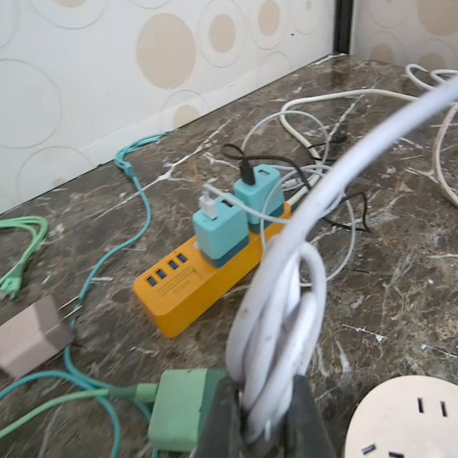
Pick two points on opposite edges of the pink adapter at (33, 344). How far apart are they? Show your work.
Physical span ≈ 4.3 cm
Opposite edges: (15, 316), (45, 361)
Span in the image = √((45 - 15)² + (361 - 316)²) = 54 px
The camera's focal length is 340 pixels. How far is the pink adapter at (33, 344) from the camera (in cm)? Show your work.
Distance = focal length × physical span / span in the image = 340 × 4.3 / 54 = 27.1 cm
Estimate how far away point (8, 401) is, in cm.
25.0
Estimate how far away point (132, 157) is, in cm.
49.3
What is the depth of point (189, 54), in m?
0.563
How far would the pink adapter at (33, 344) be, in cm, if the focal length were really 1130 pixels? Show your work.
Distance = focal length × physical span / span in the image = 1130 × 4.3 / 54 = 90.0 cm
